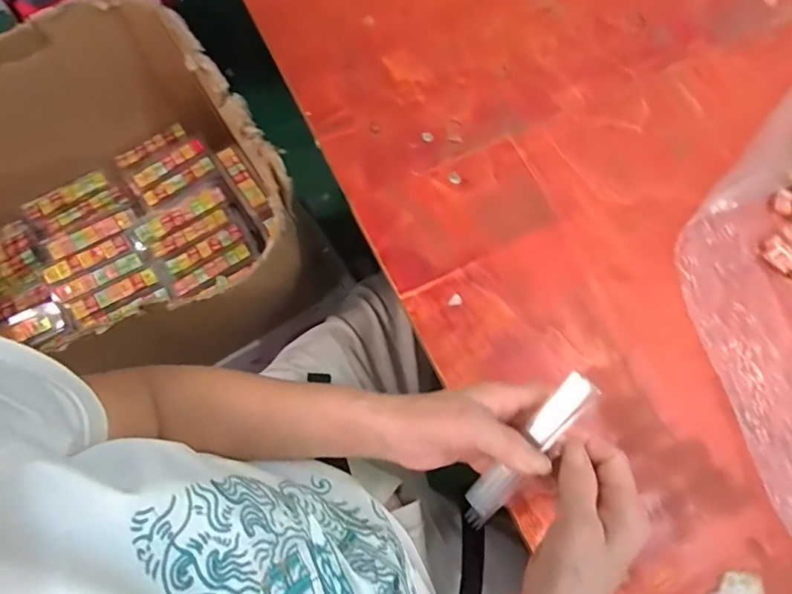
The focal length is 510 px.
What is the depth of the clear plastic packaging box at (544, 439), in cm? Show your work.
Edge pixels: (590, 383), (465, 517)
Real span ≈ 12.9 cm
Span in pixels = √((590 − 465)² + (517 − 383)²) = 183 px
Distance = focal length × real span ÷ span in pixels = 510 × 12.9 ÷ 183 = 36.0 cm
